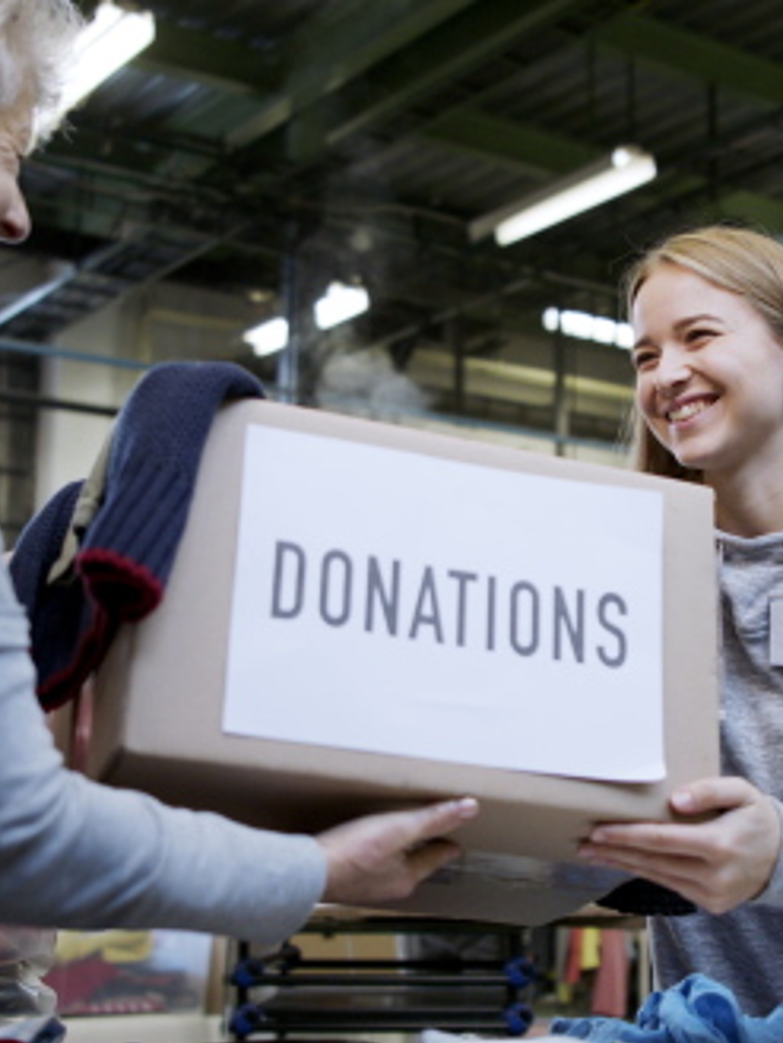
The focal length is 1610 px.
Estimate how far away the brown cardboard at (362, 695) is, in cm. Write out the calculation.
Edge pixels: (95, 675), (718, 675)
Real span ≈ 33.8 cm
Span in the image = 718 - 95 = 623 px
Distance = focal length · real span / span in the image = 1610 · 33.8 / 623 = 87.3 cm
